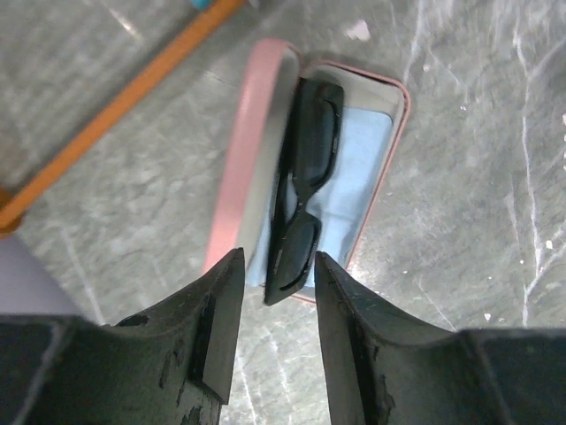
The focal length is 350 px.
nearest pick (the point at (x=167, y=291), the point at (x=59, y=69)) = the point at (x=59, y=69)
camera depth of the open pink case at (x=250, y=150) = 0.153 m
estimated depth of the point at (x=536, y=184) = 0.222 m
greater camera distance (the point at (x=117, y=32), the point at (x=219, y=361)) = the point at (x=117, y=32)
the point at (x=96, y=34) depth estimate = 0.234 m
